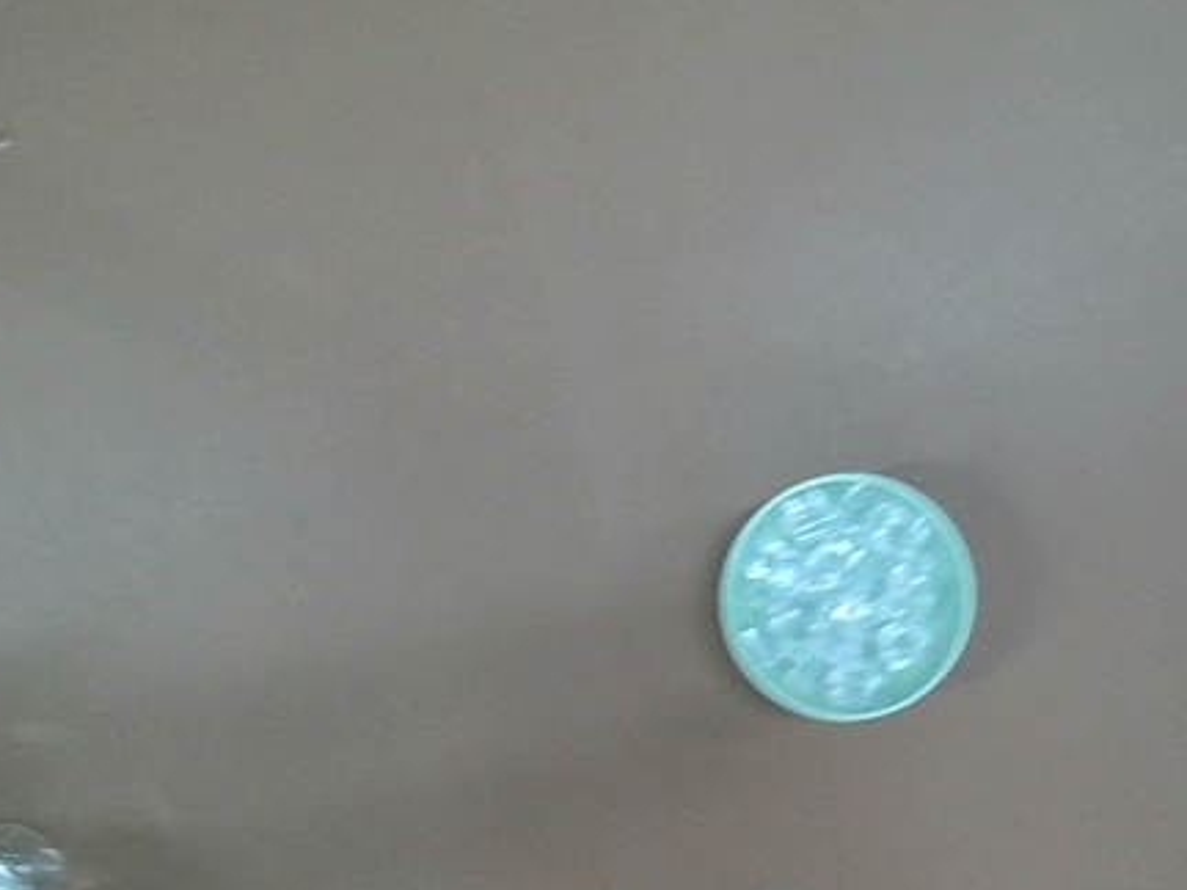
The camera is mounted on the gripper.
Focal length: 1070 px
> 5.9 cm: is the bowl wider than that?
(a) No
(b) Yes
(b)
